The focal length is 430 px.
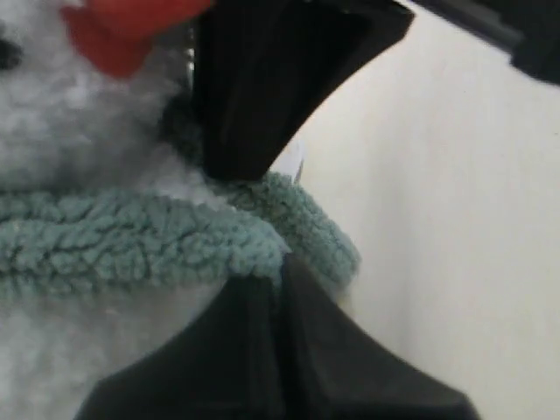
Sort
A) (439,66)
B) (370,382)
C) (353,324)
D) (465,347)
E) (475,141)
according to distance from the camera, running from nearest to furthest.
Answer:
(370,382)
(353,324)
(465,347)
(475,141)
(439,66)

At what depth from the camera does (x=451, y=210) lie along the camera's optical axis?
0.770 feet

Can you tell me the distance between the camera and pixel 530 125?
0.286 metres

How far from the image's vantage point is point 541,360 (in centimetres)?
18.1

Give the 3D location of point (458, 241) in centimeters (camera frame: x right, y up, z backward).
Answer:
(9.2, -2.6, -22.1)

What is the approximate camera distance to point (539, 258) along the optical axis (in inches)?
8.48

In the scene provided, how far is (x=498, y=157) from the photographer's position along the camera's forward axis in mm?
264

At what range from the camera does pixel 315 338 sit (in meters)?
0.074

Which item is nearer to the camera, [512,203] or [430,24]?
[512,203]

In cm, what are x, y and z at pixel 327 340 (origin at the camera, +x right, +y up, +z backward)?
(0.8, -2.6, -7.4)

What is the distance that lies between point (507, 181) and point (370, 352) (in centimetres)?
21.6

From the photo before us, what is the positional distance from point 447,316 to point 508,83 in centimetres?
20.6

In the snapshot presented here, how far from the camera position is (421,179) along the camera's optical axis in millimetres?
249

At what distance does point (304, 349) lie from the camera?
0.230 ft

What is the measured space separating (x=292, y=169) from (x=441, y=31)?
216mm

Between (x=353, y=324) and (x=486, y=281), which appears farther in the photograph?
(x=486, y=281)

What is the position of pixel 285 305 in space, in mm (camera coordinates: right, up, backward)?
(2, -25, -92)

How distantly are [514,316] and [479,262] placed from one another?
1.14 inches

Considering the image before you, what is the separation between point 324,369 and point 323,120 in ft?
0.768

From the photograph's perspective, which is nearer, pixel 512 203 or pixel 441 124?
pixel 512 203

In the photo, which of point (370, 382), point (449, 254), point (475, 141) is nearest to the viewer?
point (370, 382)

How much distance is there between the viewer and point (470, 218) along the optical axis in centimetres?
23.1

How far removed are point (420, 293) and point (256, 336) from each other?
146mm
